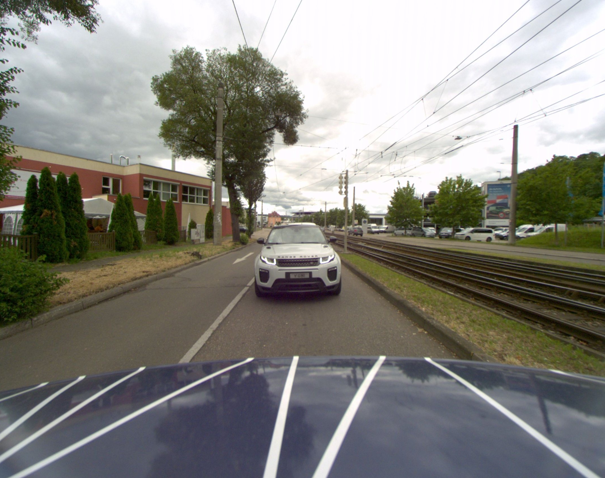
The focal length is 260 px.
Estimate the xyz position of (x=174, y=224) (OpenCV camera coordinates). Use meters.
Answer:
(-9.19, -1.07, 18.12)

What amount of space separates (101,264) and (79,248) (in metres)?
1.00

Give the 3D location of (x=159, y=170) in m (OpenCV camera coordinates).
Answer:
(-13.82, -6.61, 24.13)

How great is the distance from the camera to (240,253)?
1675 centimetres

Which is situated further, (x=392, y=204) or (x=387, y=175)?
(x=392, y=204)

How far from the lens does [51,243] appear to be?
9053mm

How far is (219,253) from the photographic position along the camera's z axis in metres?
14.9

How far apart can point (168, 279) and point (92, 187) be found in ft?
64.3

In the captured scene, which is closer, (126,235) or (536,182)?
(126,235)

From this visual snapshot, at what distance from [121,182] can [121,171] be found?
1066 mm

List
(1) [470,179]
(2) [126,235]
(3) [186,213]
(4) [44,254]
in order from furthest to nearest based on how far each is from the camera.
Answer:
(1) [470,179] → (3) [186,213] → (2) [126,235] → (4) [44,254]

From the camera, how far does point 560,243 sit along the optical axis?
2412cm

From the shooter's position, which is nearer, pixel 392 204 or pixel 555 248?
pixel 555 248

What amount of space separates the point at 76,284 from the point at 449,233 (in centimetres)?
4317

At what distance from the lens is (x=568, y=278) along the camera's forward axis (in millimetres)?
9310

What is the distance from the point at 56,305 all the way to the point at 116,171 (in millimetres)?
23130

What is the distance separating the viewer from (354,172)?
20.0m

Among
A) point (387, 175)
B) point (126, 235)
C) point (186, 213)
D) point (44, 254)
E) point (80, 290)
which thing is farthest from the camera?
point (186, 213)

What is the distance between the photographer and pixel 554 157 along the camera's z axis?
2169 cm

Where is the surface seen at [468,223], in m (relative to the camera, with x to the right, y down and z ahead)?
(20.30, -1.99, 31.83)

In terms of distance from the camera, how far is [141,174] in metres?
22.7

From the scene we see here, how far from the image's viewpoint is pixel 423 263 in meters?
12.2

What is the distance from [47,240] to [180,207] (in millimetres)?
18147
